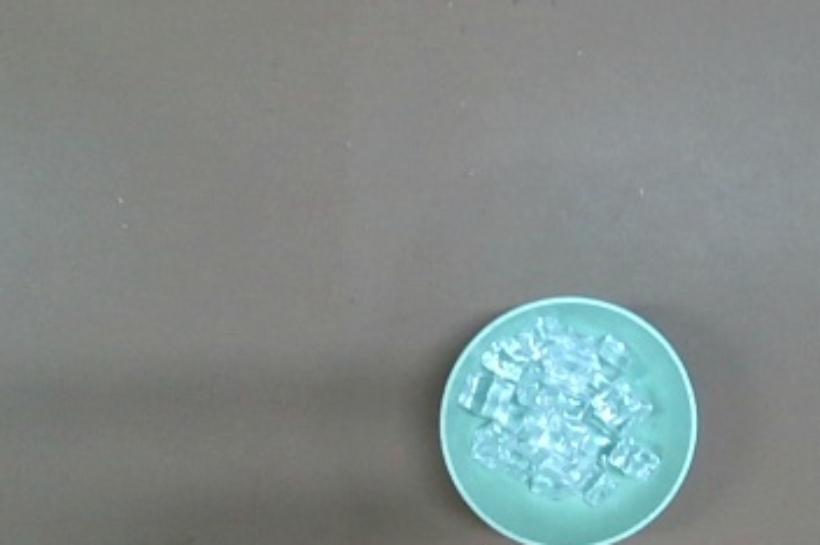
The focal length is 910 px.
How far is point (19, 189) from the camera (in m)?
0.51
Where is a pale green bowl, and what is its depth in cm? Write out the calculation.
Pixel: (660, 480)
Edges: (439, 423), (697, 423)
Span in the image = 697 - 439 = 258 px
Actual span ≈ 13.6 cm
Depth = focal length · actual span / span in the image = 910 · 13.6 / 258 = 48.0 cm
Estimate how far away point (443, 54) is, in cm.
50.6
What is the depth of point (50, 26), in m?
0.50
